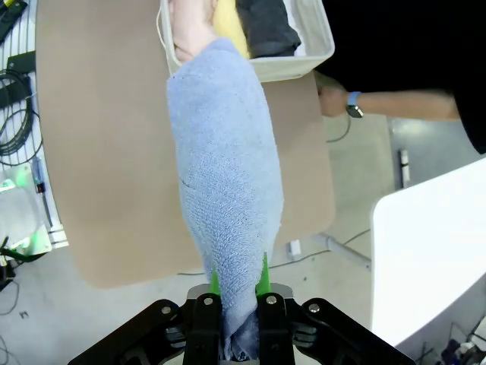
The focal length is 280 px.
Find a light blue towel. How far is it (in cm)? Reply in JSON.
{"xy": [228, 166], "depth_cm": 14.3}
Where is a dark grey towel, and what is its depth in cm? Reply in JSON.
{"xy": [270, 37], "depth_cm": 40.1}
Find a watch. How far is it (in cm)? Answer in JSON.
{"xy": [353, 109], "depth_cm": 60.9}
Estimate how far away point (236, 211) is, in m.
0.134
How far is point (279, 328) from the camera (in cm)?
8.4
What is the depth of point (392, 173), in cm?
176.6
